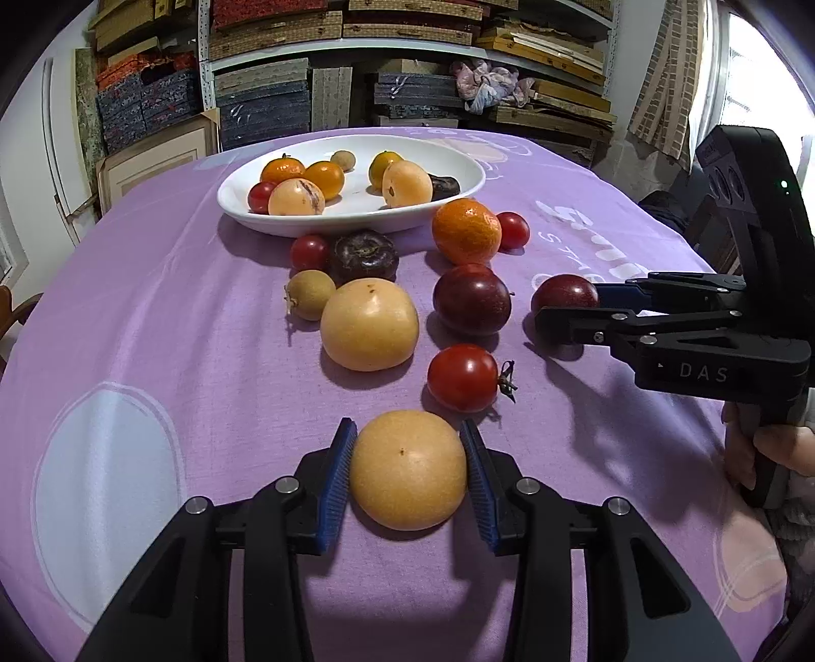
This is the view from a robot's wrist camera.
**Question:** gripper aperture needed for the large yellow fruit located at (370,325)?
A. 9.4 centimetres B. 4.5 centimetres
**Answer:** B

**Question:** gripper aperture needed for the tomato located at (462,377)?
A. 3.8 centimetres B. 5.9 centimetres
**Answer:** A

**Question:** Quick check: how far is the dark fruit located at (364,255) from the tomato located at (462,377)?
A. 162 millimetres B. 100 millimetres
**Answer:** B

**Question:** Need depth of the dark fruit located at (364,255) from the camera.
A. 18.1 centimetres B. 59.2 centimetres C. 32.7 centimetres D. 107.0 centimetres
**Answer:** A

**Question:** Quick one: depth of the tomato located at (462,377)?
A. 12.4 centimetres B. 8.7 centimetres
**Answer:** A

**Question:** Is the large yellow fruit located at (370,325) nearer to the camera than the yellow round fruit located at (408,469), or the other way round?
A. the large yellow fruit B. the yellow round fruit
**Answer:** B

